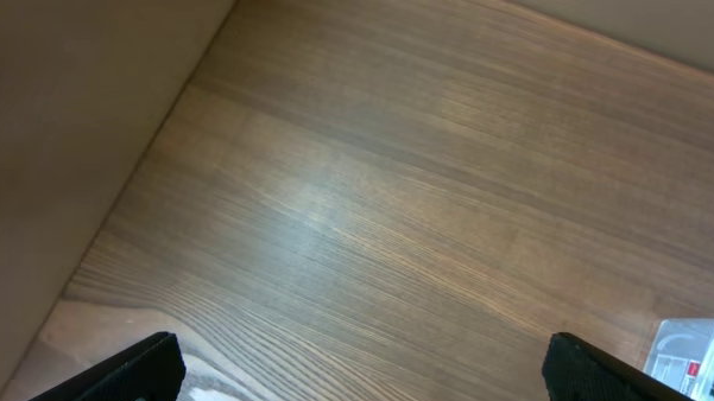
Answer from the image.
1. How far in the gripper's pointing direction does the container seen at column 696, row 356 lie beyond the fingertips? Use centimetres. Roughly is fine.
Roughly 18 cm.
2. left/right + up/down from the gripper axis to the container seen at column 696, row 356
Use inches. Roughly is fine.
It's 11 in right and 7 in down in the gripper's frame.
